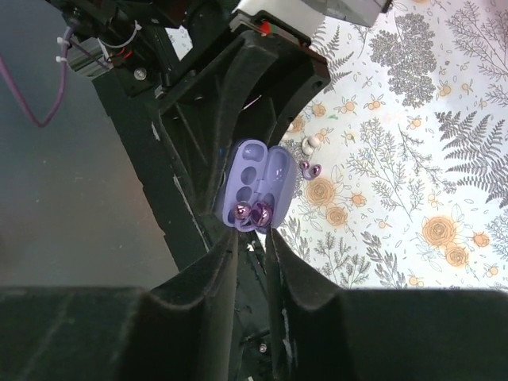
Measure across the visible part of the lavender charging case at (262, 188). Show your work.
True size ≈ 4.7 cm
Edge pixels: (225, 178), (292, 197)
Size in the image = sqrt((292 - 225)^2 + (197 - 178)^2) = 70 px
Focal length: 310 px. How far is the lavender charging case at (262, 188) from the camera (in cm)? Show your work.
Depth = focal length * true size / size in the image = 310 * 4.7 / 70 = 20.8 cm
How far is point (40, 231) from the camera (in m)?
0.500
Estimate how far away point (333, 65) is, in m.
0.444
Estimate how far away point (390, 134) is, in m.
0.436
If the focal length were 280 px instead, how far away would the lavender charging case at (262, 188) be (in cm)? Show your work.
Depth = focal length * true size / size in the image = 280 * 4.7 / 70 = 18.8 cm
